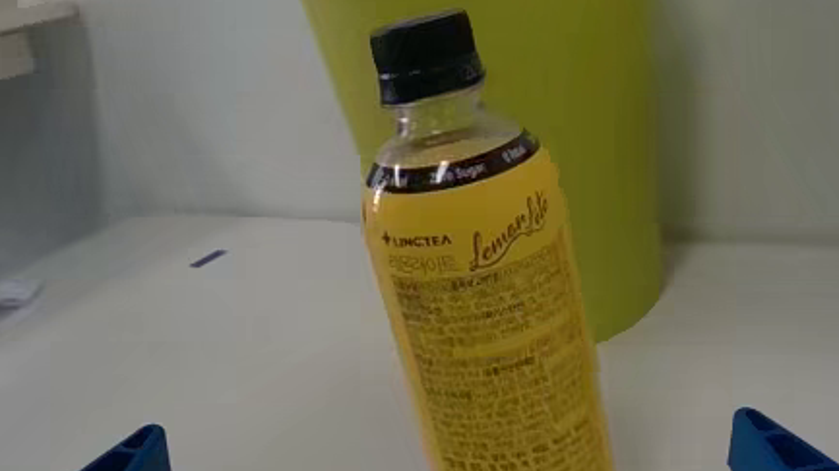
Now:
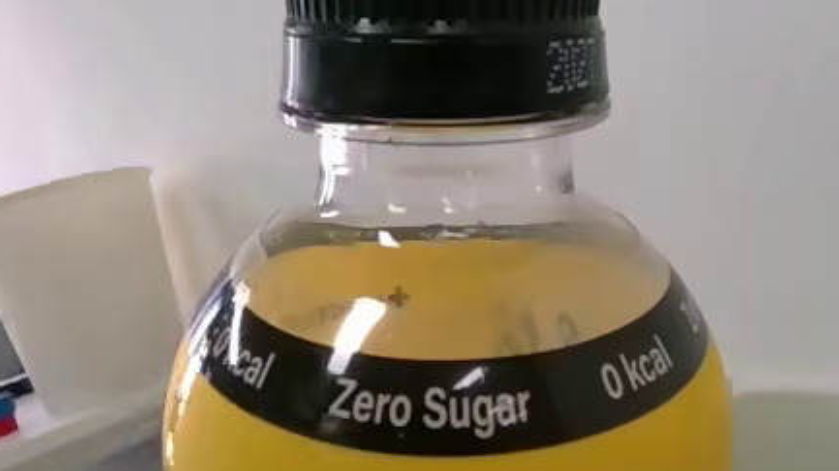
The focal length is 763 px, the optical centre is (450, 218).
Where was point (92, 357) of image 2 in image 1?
out of view
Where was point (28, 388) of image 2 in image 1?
out of view
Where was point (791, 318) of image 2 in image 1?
out of view
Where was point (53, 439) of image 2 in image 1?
out of view
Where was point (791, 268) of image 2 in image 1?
out of view
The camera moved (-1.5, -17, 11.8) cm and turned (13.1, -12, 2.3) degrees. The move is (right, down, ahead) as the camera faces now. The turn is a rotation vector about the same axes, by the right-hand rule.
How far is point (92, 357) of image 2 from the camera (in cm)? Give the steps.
Match in image 1: out of view, so can't triangulate
Depth by eye ≈ 76.8 cm
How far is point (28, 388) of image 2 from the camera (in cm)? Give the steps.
Match in image 1: out of view, so can't triangulate
Depth by eye ≈ 82.8 cm
